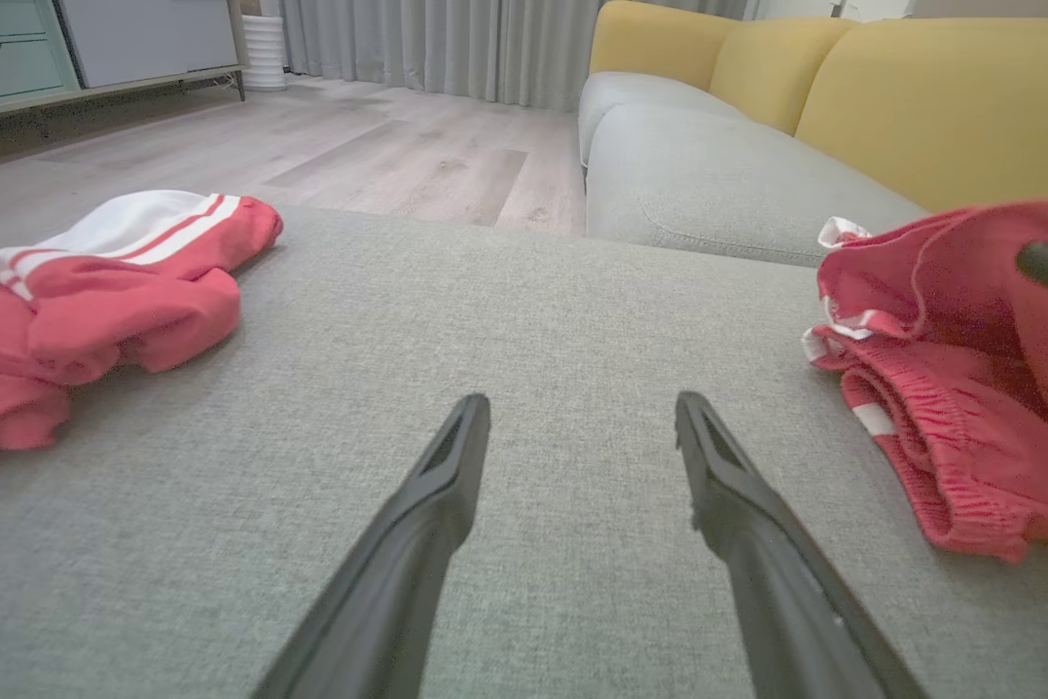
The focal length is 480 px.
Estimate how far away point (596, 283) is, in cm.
31.0
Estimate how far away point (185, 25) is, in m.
1.847
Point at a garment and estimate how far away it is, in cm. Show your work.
Position in the image: (979, 464)
Opposite edges: (1002, 204), (1002, 559)
Apparent span = 559 − 204 = 355 px
Actual span ≈ 12.5 cm
Distance = focal length × actual span ÷ apparent span = 480 × 12.5 ÷ 355 = 16.9 cm
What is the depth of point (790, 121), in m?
1.496
